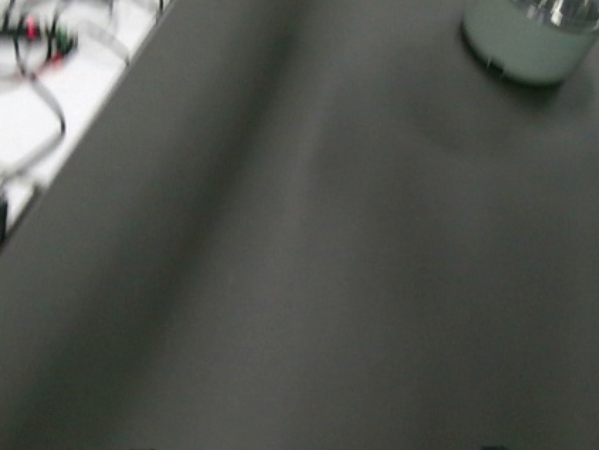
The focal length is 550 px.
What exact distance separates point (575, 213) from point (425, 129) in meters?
0.28

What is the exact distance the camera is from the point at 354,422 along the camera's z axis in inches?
24.24

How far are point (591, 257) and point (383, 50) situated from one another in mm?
494

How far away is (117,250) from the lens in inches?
26.95

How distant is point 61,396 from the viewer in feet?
1.91

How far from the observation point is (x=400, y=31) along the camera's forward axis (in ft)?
3.32

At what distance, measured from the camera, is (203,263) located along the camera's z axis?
69.5cm

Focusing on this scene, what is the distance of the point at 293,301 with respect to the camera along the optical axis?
687 millimetres

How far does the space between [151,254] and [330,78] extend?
42.0 cm

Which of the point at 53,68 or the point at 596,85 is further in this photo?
the point at 596,85

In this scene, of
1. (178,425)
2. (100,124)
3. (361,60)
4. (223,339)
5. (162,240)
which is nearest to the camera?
(178,425)

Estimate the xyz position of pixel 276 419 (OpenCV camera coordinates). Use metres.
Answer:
(-0.026, 0.218, 0.604)

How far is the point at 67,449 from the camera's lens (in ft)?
1.82

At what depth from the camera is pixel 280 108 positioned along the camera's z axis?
0.86m

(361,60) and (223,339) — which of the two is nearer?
(223,339)

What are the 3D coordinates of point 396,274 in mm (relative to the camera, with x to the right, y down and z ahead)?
(132, 67, 734)

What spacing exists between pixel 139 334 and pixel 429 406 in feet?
1.15

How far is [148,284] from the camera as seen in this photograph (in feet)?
2.19

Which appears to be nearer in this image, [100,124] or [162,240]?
[162,240]

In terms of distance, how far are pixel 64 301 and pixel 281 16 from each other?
59.9cm

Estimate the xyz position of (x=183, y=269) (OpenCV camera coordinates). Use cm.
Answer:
(-14.0, 5.5, 68.7)

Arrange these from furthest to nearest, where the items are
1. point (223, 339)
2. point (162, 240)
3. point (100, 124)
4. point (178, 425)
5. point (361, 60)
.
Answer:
1. point (361, 60)
2. point (100, 124)
3. point (162, 240)
4. point (223, 339)
5. point (178, 425)

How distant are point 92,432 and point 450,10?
0.95 metres
